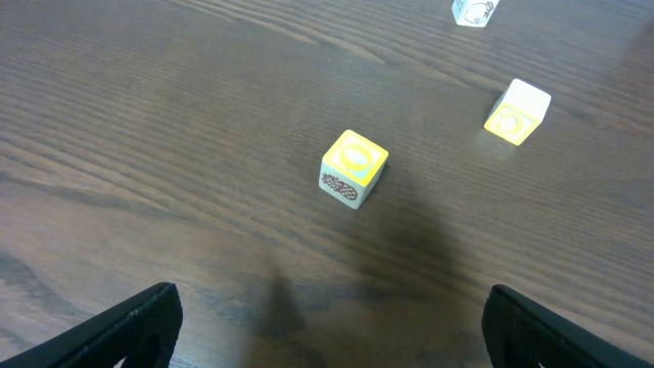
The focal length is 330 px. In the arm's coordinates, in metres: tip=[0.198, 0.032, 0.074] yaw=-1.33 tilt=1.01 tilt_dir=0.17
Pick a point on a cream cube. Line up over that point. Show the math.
Cream cube: at (477, 18)
Spot straight below the gripper: (308, 338)
Offset right in the picture ~ 0.150 m
Offset up in the picture ~ 0.281 m
Picture right, in the arm's axes = (cos(yaw), sin(yaw)) = (cos(-1.33), sin(-1.33)) = (0.238, -0.971)
Picture up, in the arm's axes = (-sin(yaw), cos(yaw)) = (0.971, 0.238)
Move = offset right * picture right + offset up * picture up = 0.150 * (0.238, -0.971) + 0.281 * (0.971, 0.238) = (0.309, -0.079) m
Goal = tip + move = (0.198, 0.032) + (0.309, -0.079) = (0.507, -0.047) m
Length of the move = sqrt(0.309**2 + (-0.079)**2) = 0.319 m
Lined up before the move (within 0.02 m)? 0.319 >= 0.02, so no
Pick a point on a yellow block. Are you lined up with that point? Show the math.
Yellow block: at (355, 156)
Spot straight below the gripper: (308, 338)
Offset right in the picture ~ 0.021 m
Offset up in the picture ~ 0.093 m
Picture right, in the arm's axes = (cos(yaw), sin(yaw)) = (cos(-1.33), sin(-1.33)) = (0.238, -0.971)
Picture up, in the arm's axes = (-sin(yaw), cos(yaw)) = (0.971, 0.238)
Move = offset right * picture right + offset up * picture up = 0.021 * (0.238, -0.971) + 0.093 * (0.971, 0.238) = (0.095, 0.002) m
Goal = tip + move = (0.198, 0.032) + (0.095, 0.002) = (0.293, 0.034) m
Length of the move = sqrt(0.095**2 + 0.002**2) = 0.095 m
Lined up (within 0.02 m)? 0.095 >= 0.02, so no
